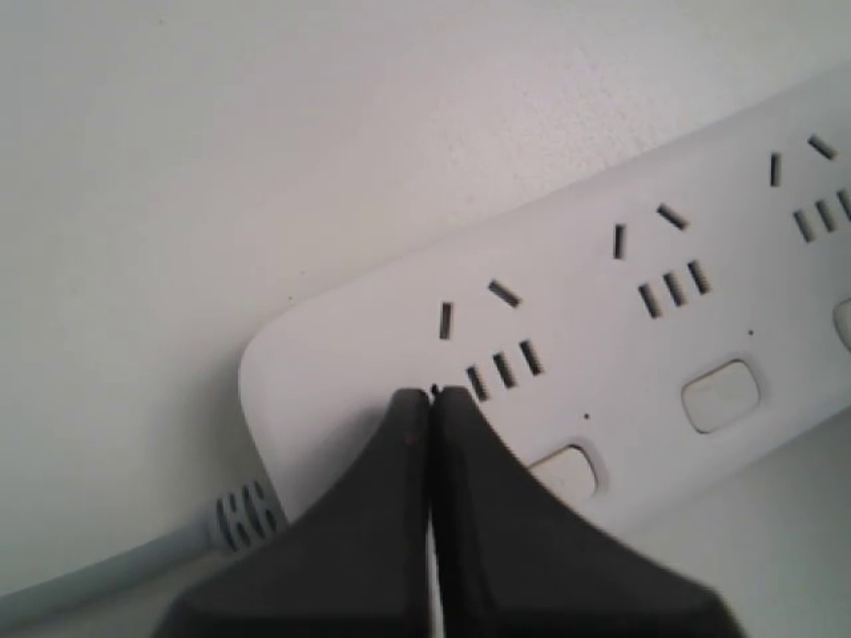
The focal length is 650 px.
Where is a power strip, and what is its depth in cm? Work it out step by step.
Pixel: (640, 324)
Edges: (530, 204), (661, 507)
Size in pixels = sqrt((661 - 530)^2 + (507 - 204)^2) = 330 px
True size: about 6.9 cm
Distance from the camera = focal length * true size / size in pixels = 650 * 6.9 / 330 = 13.6 cm
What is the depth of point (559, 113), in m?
0.172
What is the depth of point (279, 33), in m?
0.161
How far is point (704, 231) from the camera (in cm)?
14.6
